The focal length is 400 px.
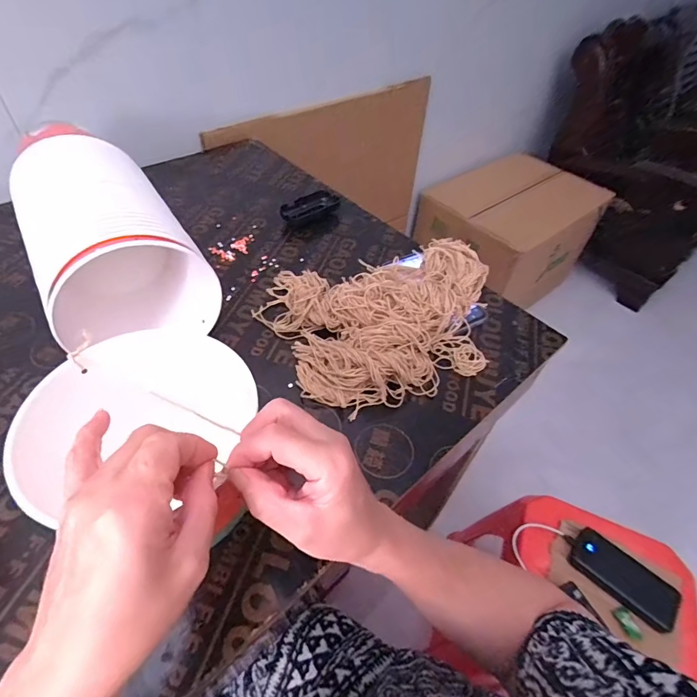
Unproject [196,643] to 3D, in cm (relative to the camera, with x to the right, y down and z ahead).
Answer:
(-11.9, 23.0, 31.1)

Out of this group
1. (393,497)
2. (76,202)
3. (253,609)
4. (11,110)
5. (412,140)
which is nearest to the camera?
(253,609)

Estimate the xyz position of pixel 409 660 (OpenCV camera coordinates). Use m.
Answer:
(0.065, 0.331, 0.422)

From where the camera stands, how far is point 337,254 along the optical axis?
663mm

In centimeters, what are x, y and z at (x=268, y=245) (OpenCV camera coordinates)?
(-13.3, -17.1, 66.4)

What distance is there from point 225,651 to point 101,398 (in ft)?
0.718

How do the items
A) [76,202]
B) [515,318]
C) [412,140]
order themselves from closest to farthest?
[76,202]
[515,318]
[412,140]

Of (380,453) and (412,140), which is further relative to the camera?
(412,140)

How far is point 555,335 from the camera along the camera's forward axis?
0.553 metres

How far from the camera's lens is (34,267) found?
420 millimetres

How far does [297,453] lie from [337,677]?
0.351 meters

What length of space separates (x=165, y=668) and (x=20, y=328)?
44.1 centimetres

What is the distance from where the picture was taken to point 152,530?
183 millimetres

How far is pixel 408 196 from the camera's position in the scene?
163.9 cm

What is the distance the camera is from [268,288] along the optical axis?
1.925 ft

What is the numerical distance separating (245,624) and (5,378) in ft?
1.286

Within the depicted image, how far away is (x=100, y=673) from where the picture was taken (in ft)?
0.565

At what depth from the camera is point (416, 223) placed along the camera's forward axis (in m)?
1.680

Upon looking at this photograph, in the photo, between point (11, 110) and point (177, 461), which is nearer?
point (177, 461)

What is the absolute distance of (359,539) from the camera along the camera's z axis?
0.843 ft

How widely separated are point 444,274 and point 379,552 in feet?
1.297

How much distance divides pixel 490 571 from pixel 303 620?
26.0cm

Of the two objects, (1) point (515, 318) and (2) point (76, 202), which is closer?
(2) point (76, 202)
